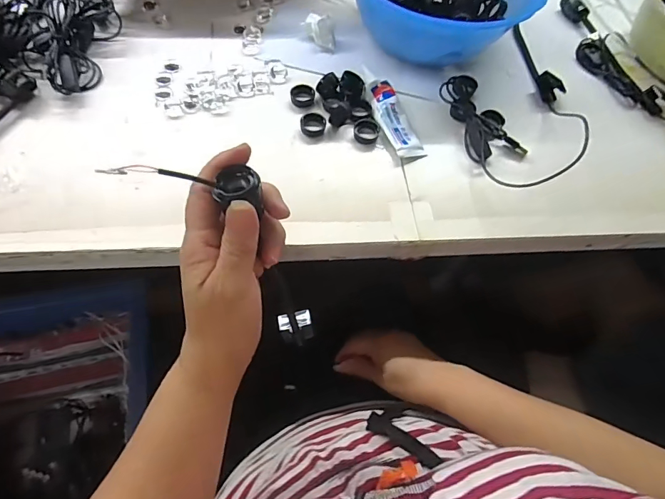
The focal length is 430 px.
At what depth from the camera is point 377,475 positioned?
322mm

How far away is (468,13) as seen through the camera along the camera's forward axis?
0.567 m

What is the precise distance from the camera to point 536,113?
528 mm

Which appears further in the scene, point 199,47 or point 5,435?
point 5,435

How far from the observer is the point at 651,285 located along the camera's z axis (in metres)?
0.711

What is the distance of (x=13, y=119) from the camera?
1.452 feet

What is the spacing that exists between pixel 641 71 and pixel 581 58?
8.4cm

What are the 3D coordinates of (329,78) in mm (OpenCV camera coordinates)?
(-5, -198, 488)

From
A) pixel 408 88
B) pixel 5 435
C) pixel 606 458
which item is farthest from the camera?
pixel 5 435

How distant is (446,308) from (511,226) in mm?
741

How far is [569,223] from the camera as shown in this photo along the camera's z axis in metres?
0.545

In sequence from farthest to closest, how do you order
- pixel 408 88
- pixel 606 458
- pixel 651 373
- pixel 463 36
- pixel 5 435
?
pixel 5 435
pixel 651 373
pixel 408 88
pixel 463 36
pixel 606 458

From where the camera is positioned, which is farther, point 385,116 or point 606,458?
point 385,116

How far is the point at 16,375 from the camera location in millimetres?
772

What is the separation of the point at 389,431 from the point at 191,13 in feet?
1.832

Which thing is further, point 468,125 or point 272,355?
point 272,355

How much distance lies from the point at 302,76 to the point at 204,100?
0.124 meters

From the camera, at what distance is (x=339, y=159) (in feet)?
1.546

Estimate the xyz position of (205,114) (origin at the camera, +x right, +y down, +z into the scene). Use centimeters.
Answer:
(-14.7, -15.6, 47.7)

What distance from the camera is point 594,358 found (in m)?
0.746

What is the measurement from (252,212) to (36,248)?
10.31 inches

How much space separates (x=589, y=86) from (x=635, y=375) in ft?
1.538

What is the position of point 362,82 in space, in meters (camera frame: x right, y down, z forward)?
(0.034, -0.199, 0.504)
